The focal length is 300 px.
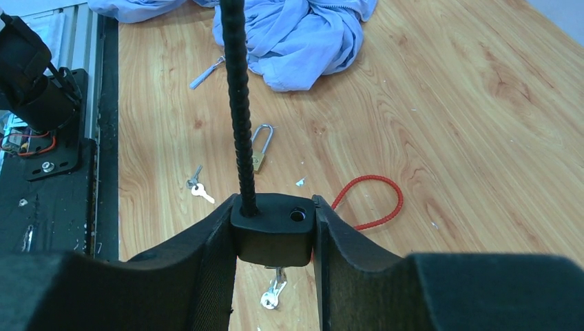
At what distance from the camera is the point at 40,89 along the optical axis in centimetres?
37.9

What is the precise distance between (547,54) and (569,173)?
0.209m

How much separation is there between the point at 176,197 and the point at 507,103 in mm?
462

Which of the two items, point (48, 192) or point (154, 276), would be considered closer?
point (154, 276)

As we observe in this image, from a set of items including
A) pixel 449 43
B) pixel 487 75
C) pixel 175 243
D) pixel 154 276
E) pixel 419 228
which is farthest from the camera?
pixel 449 43

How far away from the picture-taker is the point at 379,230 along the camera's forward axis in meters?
0.331

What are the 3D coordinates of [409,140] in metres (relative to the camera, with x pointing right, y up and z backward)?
(0.158, 0.031, -0.388)

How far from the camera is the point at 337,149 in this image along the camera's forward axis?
1.270 ft

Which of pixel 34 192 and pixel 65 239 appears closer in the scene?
pixel 65 239

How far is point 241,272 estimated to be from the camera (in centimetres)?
8.7

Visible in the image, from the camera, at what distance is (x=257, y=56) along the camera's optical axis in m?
0.447

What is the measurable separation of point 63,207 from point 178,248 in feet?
1.267

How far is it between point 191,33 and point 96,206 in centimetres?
33.5

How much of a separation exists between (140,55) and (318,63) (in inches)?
12.64

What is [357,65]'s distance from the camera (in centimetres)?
46.1

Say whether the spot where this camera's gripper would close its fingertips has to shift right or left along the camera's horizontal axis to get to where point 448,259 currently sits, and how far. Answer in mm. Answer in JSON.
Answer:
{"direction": "right", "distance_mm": 24}

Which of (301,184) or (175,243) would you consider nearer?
(175,243)

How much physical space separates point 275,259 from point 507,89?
1.513 feet

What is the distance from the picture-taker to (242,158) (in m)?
0.098

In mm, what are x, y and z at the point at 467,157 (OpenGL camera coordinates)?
(224, 8, -369)

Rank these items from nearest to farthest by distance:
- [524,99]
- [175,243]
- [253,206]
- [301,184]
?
[175,243], [253,206], [301,184], [524,99]

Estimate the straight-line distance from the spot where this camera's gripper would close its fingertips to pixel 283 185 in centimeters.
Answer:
21.8

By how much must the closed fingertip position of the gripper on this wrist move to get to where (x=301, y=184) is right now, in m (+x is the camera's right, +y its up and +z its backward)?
(0.021, -0.006, -0.217)

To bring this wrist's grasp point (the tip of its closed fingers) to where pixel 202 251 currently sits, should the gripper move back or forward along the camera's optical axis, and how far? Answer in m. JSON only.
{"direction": "back", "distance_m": 0.067}

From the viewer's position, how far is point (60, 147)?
1.334 feet

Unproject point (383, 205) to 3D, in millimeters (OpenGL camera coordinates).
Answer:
(110, -49, -346)

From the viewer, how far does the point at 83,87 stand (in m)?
0.471
